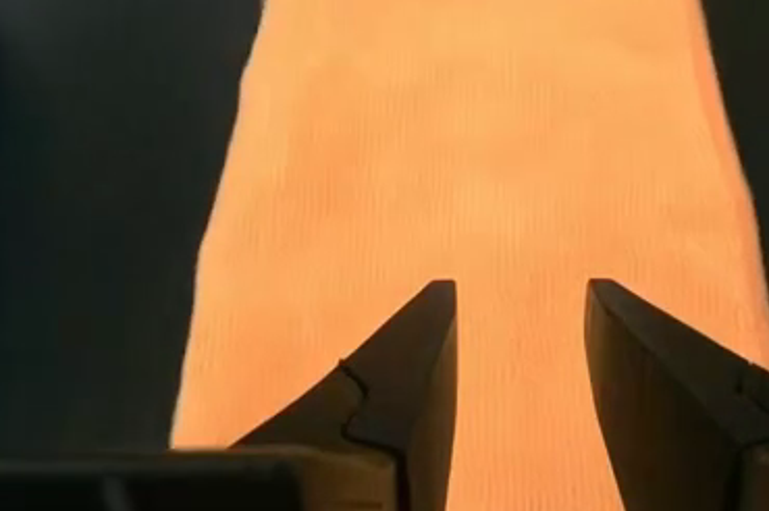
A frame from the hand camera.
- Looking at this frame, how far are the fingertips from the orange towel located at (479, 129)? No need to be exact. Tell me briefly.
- It's 0.11 m.
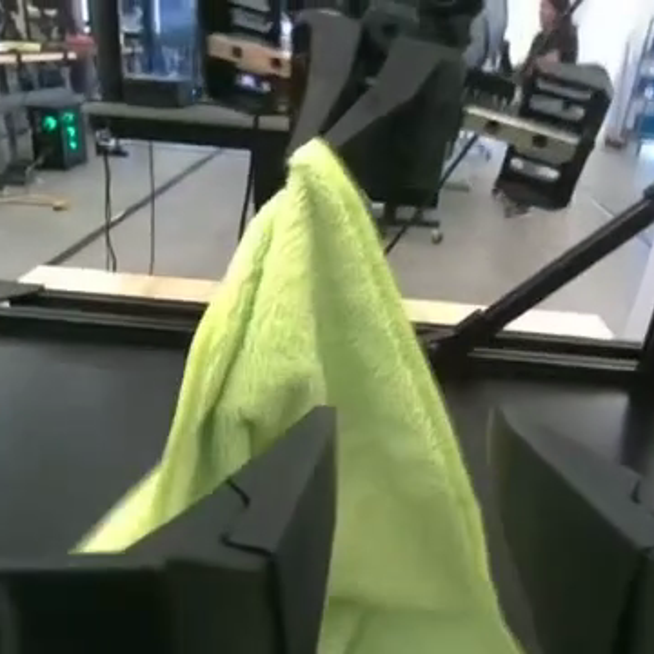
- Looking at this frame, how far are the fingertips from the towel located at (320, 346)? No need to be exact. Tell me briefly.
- It's 0.04 m.
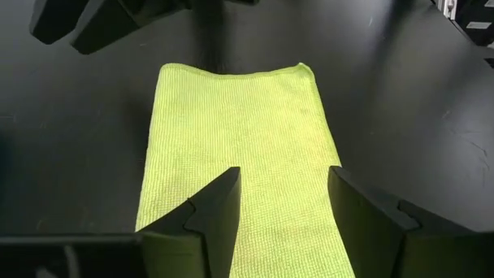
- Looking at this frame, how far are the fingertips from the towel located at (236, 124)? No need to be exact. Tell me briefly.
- It's 0.13 m.
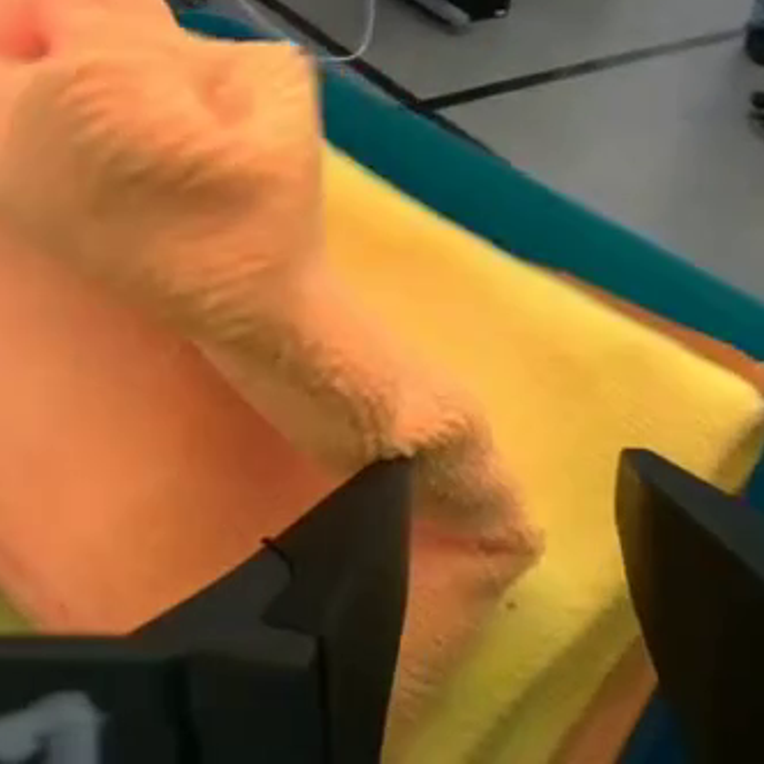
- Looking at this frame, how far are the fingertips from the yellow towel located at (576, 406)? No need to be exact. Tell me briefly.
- It's 0.05 m.
